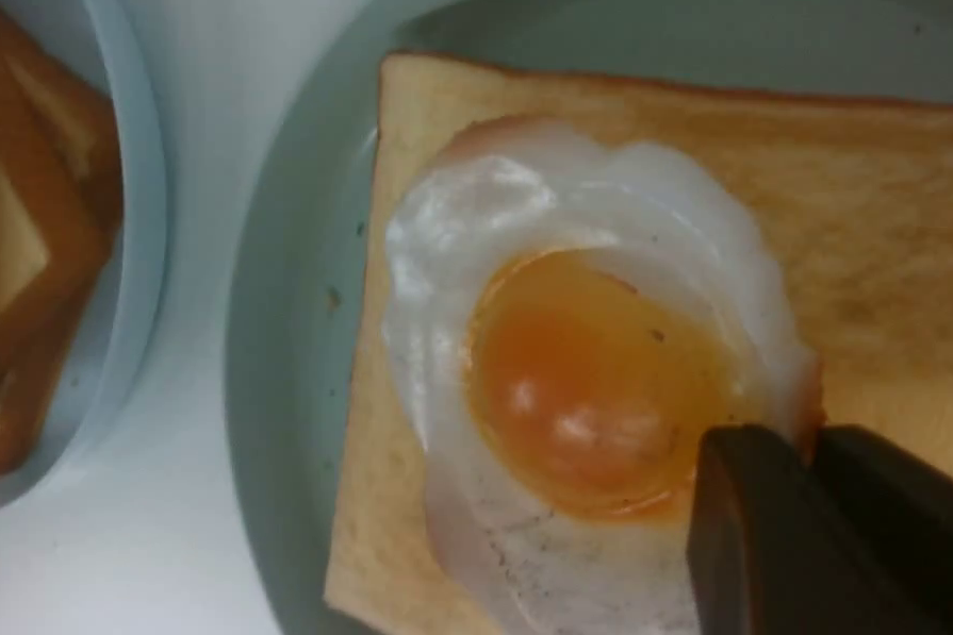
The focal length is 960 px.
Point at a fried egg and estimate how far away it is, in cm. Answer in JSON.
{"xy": [591, 333], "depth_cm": 12.6}
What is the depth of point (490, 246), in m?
0.137
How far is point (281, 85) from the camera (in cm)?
25.0
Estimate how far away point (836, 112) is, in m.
0.141
